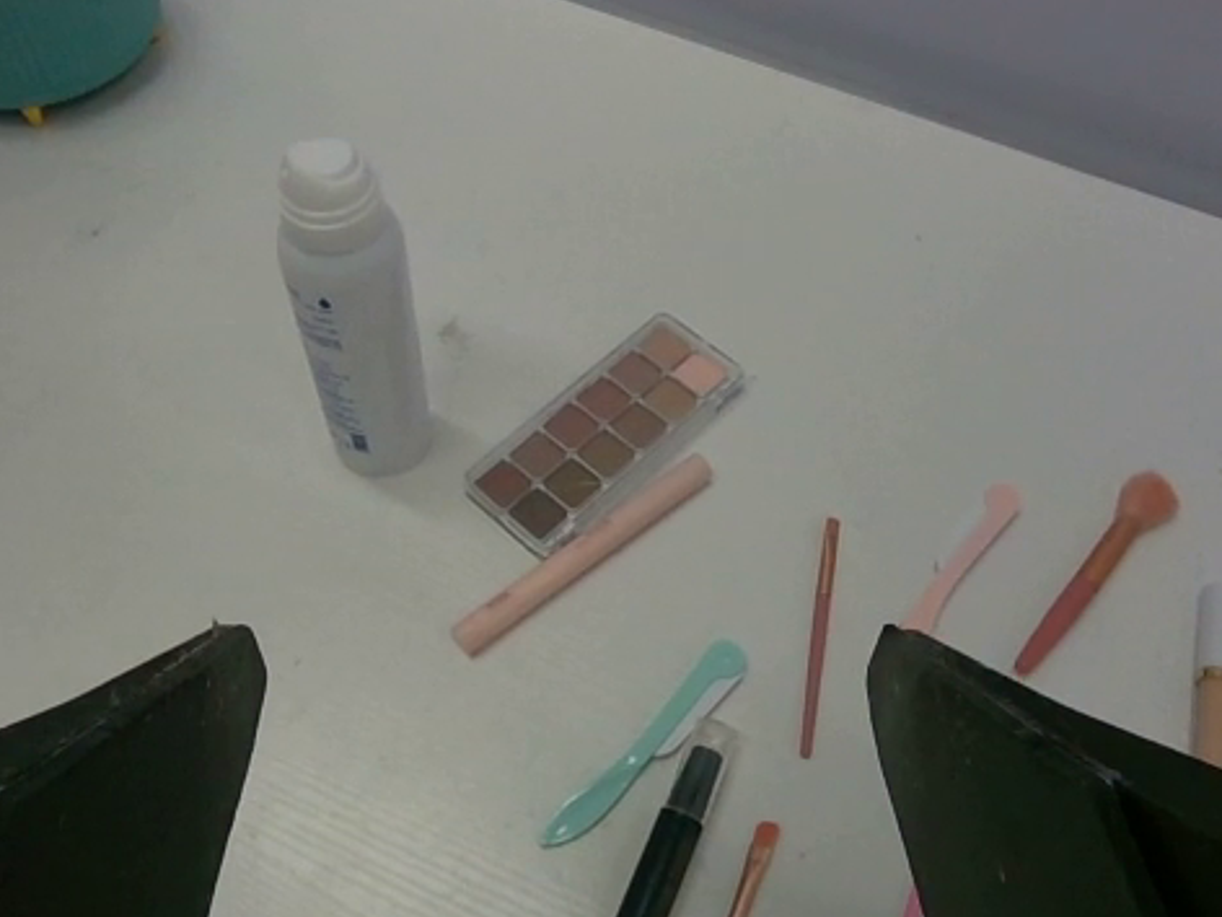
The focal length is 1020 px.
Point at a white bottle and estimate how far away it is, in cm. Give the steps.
Location: (340, 231)
Opposite edges: (296, 315), (411, 298)
Span in pixels = √((411 − 296)² + (315 − 298)²) = 116 px
Real span ≈ 4.0 cm
Depth = focal length × real span / span in pixels = 1020 × 4.0 / 116 = 35.2 cm
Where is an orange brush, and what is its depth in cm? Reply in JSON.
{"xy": [1145, 509], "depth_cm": 42.9}
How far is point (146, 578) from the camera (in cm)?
40.9
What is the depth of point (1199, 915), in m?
0.070
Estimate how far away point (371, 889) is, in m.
0.351
